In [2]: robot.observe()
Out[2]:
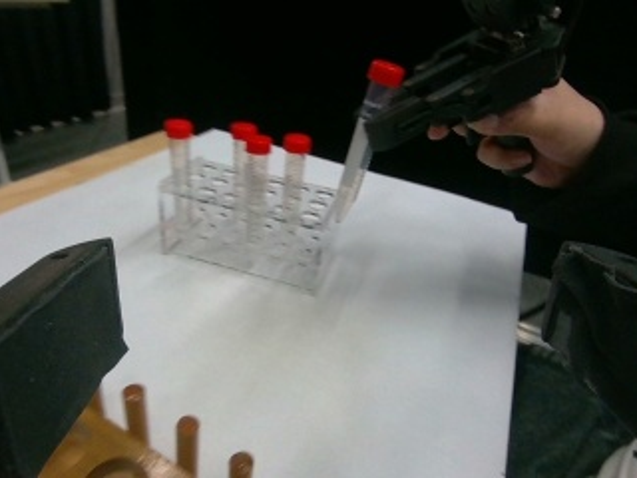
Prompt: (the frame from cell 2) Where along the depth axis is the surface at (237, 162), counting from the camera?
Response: 14.9 in

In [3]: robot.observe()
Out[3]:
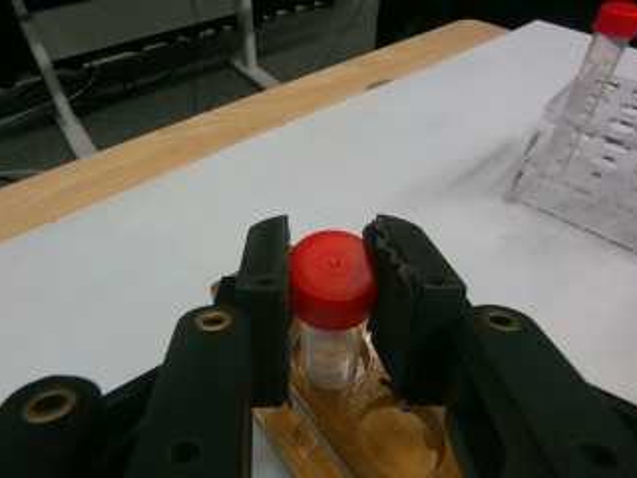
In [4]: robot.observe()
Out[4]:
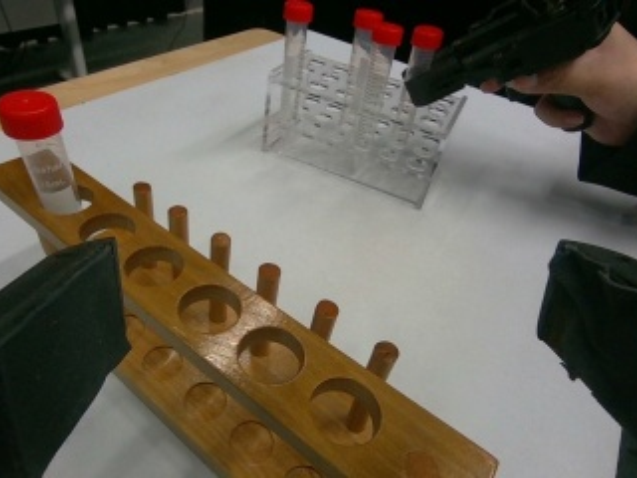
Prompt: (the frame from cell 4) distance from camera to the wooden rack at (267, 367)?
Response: 8.7 in

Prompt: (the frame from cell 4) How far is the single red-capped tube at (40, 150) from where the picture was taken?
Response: 6.3 in

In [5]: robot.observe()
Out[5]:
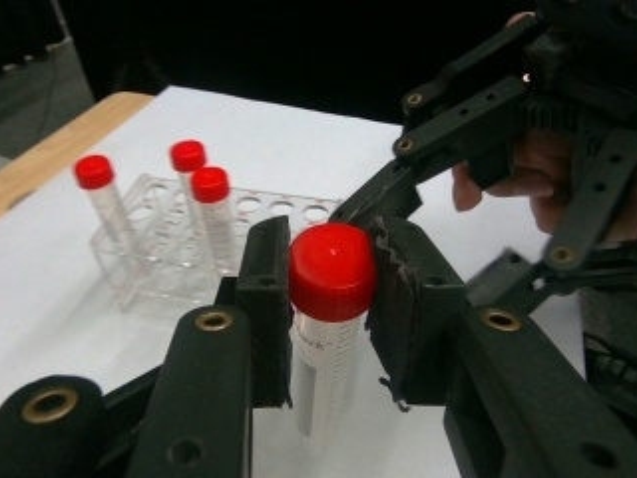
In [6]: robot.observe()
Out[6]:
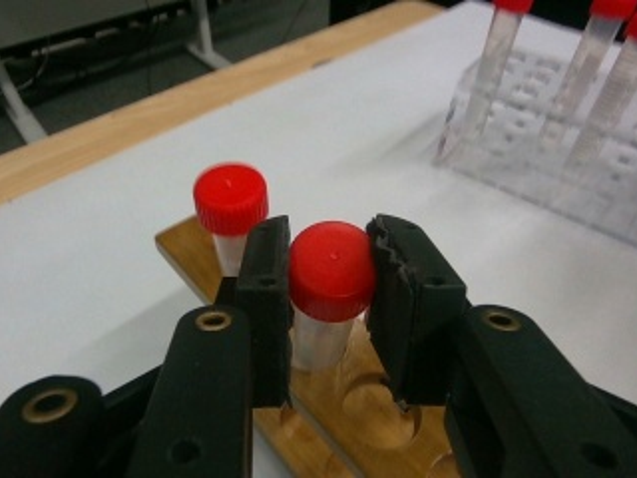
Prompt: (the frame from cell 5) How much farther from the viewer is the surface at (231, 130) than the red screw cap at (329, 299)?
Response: 16.6 in

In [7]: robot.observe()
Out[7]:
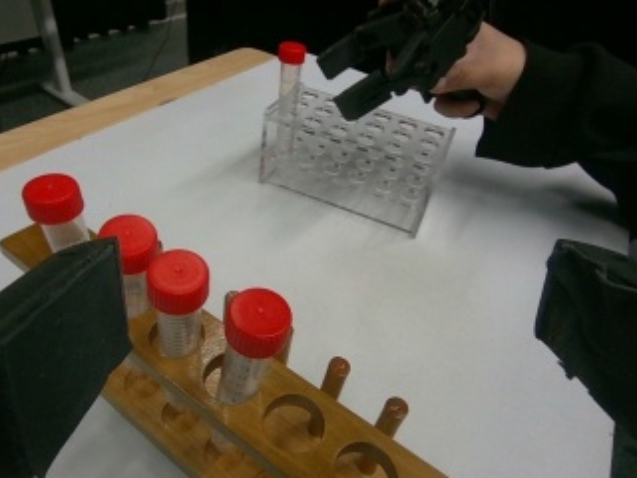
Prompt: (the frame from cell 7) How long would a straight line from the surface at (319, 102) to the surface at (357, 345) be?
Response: 9.0 in

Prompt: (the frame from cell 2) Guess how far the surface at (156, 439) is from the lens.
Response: 9.8 in

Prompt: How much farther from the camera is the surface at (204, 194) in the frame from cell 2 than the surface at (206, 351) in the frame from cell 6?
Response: 12.4 in

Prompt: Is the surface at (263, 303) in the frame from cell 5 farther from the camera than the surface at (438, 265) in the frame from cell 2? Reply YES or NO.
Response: NO

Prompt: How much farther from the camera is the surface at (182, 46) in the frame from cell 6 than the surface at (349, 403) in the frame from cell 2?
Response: 62.0 in

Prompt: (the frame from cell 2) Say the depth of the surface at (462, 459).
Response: 10.6 in

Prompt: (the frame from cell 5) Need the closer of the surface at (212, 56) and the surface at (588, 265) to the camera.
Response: the surface at (588, 265)

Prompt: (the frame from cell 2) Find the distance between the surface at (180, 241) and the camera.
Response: 15.8 in

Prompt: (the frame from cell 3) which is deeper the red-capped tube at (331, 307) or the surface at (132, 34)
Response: the surface at (132, 34)

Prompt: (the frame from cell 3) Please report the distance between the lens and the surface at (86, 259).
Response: 10.6 in

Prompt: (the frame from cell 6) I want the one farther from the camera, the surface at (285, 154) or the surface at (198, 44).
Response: the surface at (198, 44)

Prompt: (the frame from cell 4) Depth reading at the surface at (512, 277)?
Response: 12.7 in

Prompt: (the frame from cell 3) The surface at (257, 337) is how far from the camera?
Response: 3.0 in

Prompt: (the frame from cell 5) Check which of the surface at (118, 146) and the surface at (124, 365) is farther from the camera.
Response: the surface at (118, 146)

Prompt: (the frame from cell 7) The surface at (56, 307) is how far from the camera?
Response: 2.5 in

